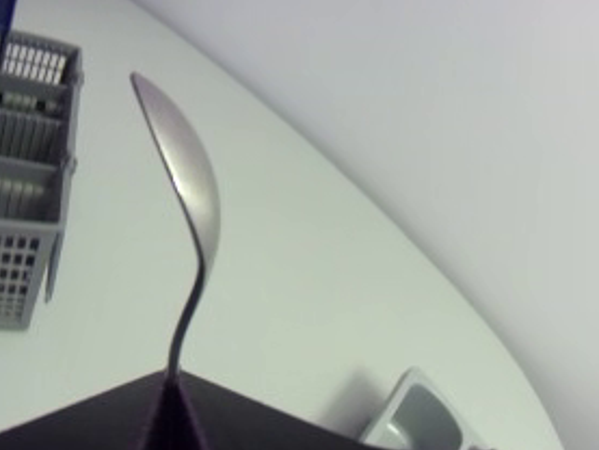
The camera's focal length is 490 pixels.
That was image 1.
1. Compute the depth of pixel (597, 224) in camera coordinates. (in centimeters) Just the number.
57.8
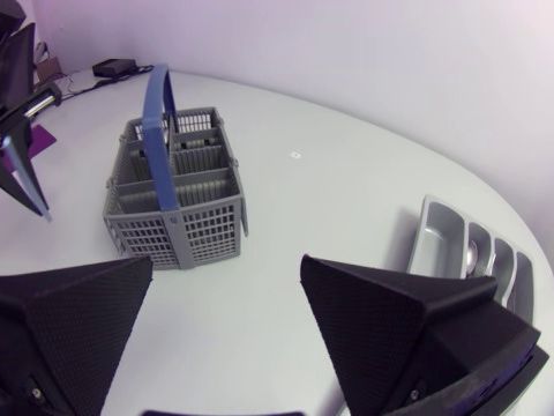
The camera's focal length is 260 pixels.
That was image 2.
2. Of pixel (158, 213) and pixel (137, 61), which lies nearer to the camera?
pixel (158, 213)
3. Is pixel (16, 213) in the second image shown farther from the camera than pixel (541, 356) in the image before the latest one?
nope
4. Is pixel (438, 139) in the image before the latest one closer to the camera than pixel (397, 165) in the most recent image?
nope
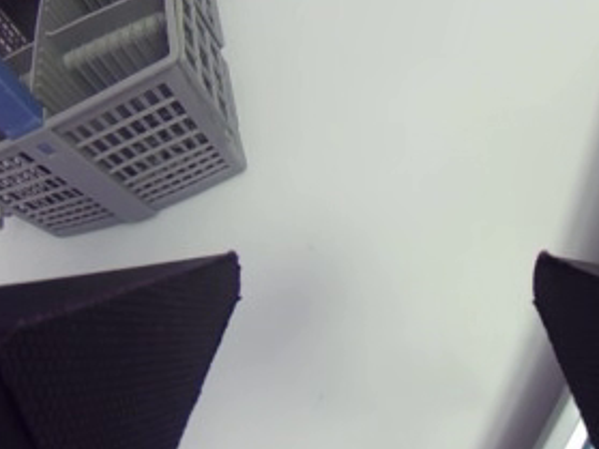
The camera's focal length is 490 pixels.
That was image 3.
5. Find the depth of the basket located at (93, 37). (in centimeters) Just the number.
22.4
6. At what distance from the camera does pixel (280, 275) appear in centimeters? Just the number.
27.0
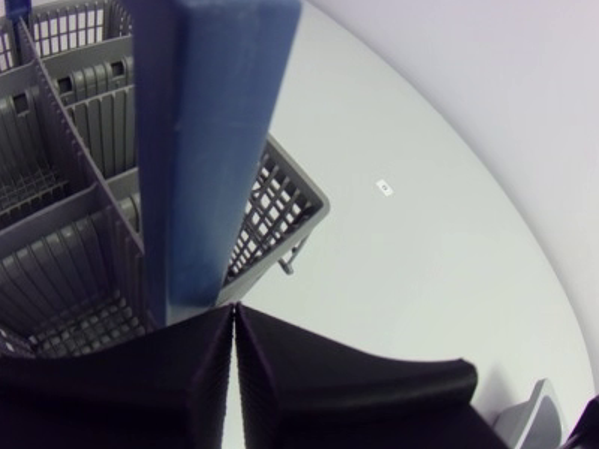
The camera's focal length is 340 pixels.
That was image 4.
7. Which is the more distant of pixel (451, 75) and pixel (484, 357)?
pixel (451, 75)
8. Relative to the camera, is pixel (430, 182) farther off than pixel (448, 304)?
yep
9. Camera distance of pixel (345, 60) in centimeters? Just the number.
48.5
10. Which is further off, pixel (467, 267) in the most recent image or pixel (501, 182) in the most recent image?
pixel (501, 182) in the most recent image
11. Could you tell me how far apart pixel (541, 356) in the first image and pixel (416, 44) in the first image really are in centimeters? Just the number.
47.8
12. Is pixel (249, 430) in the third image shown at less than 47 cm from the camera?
yep
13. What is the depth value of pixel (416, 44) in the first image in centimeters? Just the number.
63.1
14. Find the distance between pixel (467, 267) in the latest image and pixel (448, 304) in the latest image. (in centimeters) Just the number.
6.6
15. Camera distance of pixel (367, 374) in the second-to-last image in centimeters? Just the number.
24.5
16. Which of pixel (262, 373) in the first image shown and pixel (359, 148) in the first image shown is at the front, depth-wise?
pixel (262, 373) in the first image shown
